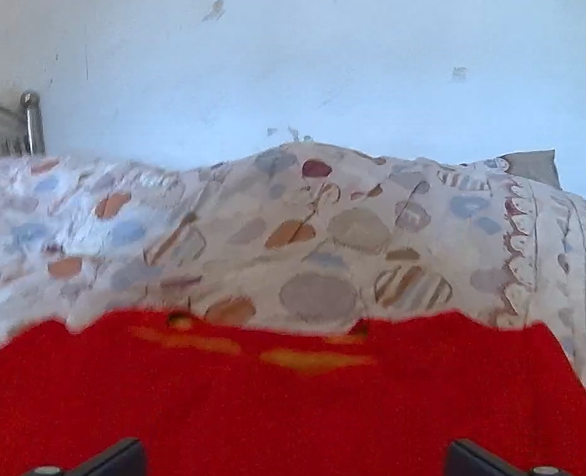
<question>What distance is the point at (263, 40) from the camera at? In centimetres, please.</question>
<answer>145.1 cm</answer>
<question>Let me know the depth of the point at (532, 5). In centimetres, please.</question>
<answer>114.6 cm</answer>
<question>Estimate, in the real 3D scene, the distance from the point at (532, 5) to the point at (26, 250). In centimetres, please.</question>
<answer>142.3 cm</answer>
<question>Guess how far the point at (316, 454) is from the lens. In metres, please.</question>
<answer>0.192 m</answer>
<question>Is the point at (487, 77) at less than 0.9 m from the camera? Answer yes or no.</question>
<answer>no</answer>
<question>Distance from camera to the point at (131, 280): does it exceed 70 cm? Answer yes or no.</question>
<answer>no</answer>
